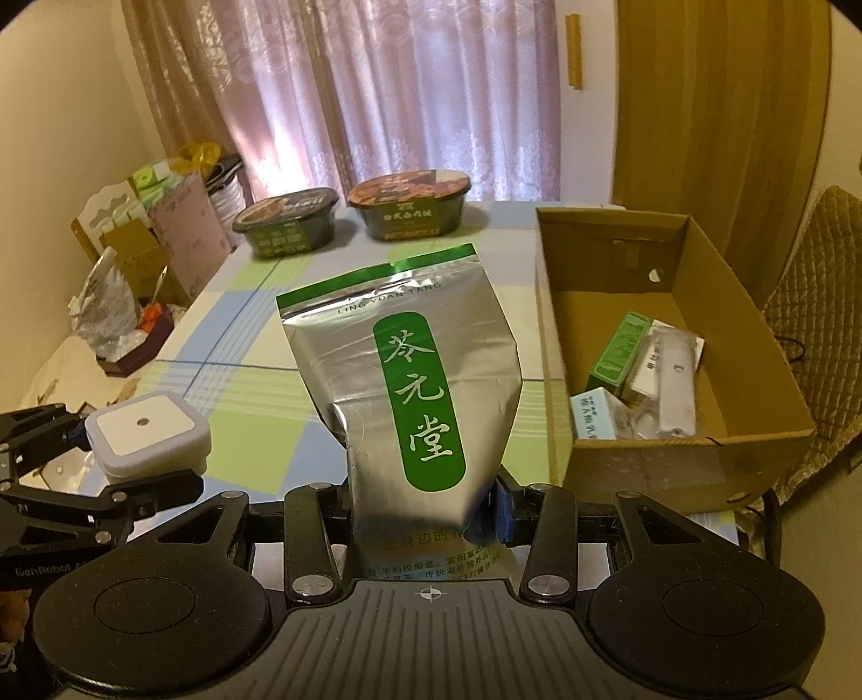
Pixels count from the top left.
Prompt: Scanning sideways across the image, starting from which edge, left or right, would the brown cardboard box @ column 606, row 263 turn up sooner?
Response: right

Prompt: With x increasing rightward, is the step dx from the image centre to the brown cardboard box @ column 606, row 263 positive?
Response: yes

